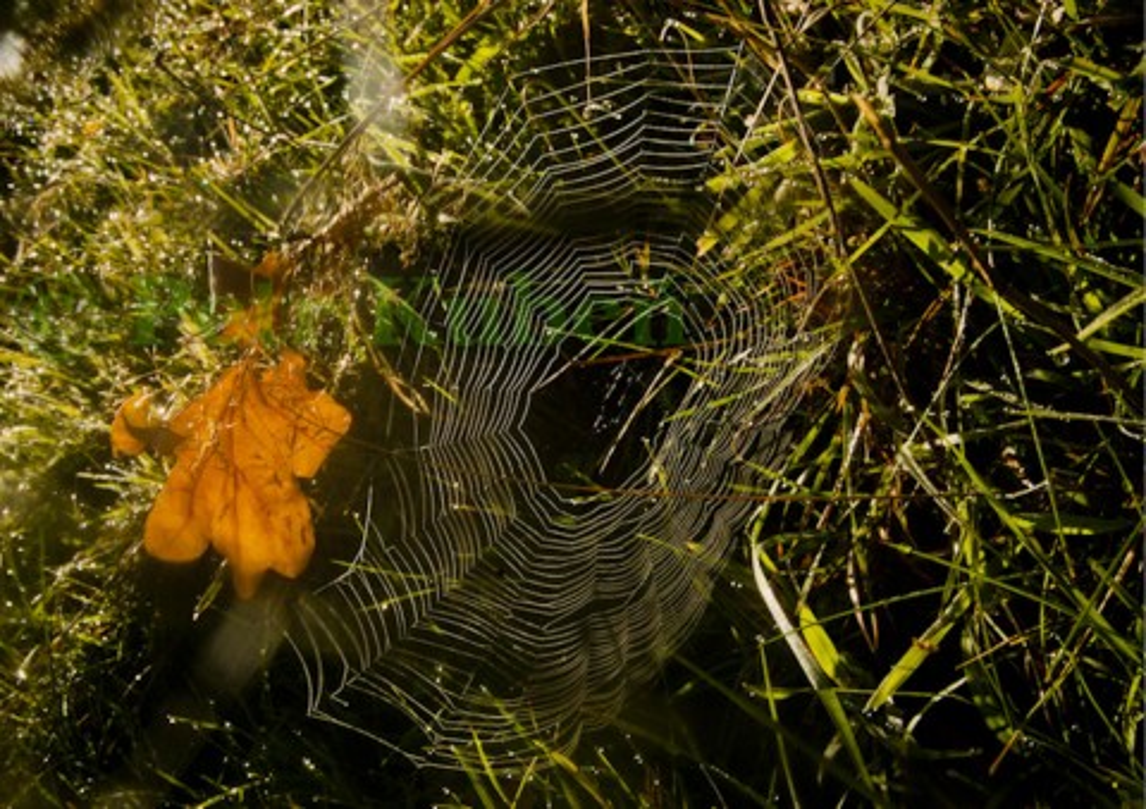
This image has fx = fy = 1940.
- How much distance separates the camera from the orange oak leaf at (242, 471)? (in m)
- ~0.592 m
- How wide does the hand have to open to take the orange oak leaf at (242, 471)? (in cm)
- ~7.1 cm
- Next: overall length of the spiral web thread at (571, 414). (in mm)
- ~235 mm
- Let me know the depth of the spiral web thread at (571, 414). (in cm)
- ~61.0 cm
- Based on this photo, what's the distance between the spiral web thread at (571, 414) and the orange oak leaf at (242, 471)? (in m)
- ~0.104 m
